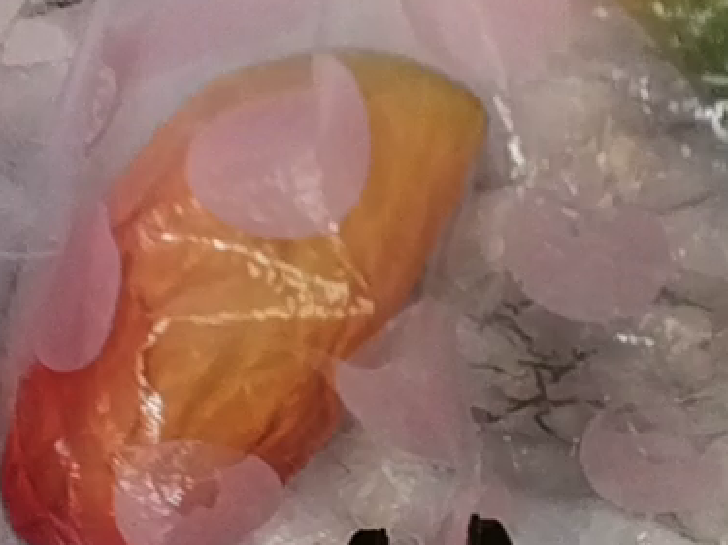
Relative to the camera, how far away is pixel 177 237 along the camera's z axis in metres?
0.09

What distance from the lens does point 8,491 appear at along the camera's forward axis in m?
0.10

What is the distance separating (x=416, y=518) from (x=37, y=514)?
0.07m

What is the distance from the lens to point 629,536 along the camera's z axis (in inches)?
4.40

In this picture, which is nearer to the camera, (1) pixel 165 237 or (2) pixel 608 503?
(1) pixel 165 237

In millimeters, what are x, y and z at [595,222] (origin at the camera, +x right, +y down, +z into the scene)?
(40, -9, 112)

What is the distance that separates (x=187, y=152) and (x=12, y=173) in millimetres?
101

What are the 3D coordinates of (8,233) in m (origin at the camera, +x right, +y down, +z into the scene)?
(-0.096, -0.009, 0.163)

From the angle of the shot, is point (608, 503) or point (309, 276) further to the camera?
point (608, 503)

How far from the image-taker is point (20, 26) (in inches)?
6.41

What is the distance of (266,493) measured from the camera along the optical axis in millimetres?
99

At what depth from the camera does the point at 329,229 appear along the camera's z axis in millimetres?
89

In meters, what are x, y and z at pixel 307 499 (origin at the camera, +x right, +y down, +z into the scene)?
(-0.012, 0.046, 0.131)

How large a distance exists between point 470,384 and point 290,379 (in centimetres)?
4.3

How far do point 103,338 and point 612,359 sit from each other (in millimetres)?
85

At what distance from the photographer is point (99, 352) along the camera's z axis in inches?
3.64

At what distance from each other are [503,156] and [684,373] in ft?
0.17

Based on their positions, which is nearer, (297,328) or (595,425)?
(297,328)

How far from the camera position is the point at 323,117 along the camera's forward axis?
8.9 centimetres

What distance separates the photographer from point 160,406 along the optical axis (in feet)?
0.29
